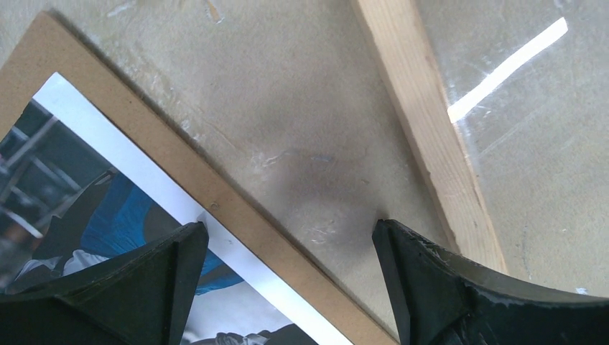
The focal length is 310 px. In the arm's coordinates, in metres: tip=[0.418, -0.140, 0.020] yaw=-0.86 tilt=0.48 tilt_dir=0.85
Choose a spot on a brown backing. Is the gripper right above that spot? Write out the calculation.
Brown backing: at (49, 53)
Spot straight below the gripper: (294, 223)
Offset right in the picture ≈ -0.098 m
Offset up in the picture ≈ 0.078 m
Picture right, in the arm's axes = (cos(yaw), sin(yaw)) = (cos(-0.86), sin(-0.86)) = (0.652, -0.758)
Picture up, in the arm's axes = (-sin(yaw), cos(yaw)) = (0.758, 0.652)
Move = offset right × picture right + offset up × picture up = -0.098 × (0.652, -0.758) + 0.078 × (0.758, 0.652) = (-0.005, 0.125) m
New position = tip + move = (0.418, -0.140) + (-0.005, 0.125) = (0.413, -0.015) m
Length of the move = √((-0.005)² + 0.125²) = 0.125 m
Lined up (within 0.02 m)? 0.125 ≥ 0.02, so no
